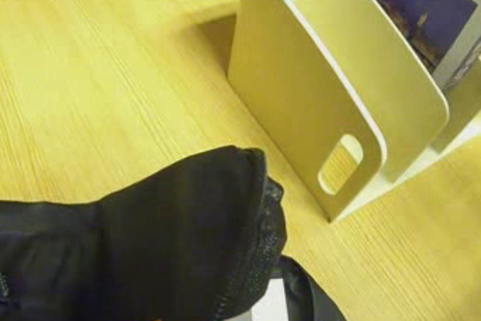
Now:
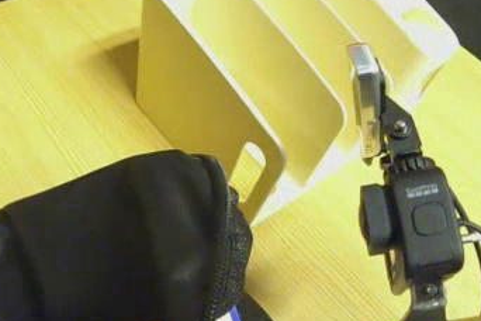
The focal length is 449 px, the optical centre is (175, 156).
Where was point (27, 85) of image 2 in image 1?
[117, 55]
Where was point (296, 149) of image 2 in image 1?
[392, 143]
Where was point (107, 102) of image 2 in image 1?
[198, 77]
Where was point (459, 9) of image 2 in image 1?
out of view
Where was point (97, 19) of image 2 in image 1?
out of view
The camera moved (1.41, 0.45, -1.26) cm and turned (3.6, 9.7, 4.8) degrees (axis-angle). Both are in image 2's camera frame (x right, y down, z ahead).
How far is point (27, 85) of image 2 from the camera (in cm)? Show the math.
Same point in image 1: (117, 55)
Lens distortion: too large to triangulate
Depth ≈ 51.9 cm
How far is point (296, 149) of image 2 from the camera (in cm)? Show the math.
Same point in image 1: (392, 143)
Lens distortion: too large to triangulate
Depth ≈ 46.3 cm
